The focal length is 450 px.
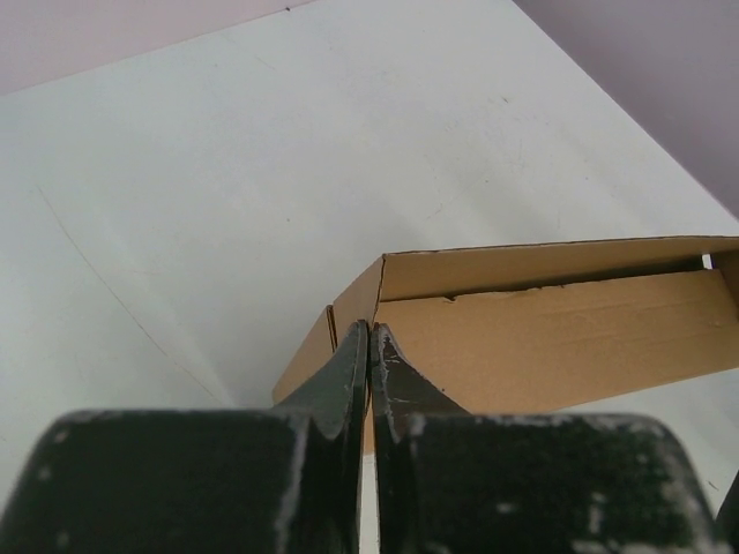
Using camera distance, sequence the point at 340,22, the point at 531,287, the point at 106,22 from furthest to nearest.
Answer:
1. the point at 340,22
2. the point at 106,22
3. the point at 531,287

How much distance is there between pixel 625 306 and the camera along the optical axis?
0.802 feet

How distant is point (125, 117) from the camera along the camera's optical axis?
41.8cm

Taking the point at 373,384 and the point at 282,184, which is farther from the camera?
the point at 282,184

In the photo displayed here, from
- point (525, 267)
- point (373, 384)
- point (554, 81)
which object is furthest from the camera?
point (554, 81)

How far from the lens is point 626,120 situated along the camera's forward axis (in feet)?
2.074

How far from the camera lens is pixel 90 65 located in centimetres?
42.4

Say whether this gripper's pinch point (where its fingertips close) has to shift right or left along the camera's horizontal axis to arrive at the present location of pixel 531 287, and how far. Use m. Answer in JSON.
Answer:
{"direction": "right", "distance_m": 0.084}

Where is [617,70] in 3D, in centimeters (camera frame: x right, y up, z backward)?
(37.2, 32.0, -68.2)

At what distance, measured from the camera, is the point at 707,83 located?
613 millimetres

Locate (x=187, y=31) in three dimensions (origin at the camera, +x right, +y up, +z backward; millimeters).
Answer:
(-194, 260, -465)

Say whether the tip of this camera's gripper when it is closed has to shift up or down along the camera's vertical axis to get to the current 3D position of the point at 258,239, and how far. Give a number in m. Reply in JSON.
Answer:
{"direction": "up", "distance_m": 0.055}

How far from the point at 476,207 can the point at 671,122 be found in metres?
0.405

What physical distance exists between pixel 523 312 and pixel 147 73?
1.419 ft

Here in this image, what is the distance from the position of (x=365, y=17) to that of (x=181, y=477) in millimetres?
637

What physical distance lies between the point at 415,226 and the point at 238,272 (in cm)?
18.0

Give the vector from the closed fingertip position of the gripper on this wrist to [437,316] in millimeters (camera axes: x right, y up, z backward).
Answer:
(31, 1, -56)

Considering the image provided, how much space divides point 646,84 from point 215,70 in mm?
607

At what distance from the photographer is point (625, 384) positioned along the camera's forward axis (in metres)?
0.233

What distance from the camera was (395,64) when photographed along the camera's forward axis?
0.548 metres

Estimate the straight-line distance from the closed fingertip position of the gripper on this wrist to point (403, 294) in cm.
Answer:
5.4

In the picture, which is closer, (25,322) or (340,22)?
(25,322)

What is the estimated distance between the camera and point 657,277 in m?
0.259

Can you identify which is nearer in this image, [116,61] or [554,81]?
[116,61]

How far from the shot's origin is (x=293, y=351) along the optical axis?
37.6 centimetres

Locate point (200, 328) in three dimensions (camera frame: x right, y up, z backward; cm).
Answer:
(-14.0, -3.8, -36.2)

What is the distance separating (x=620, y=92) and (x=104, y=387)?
2.551ft
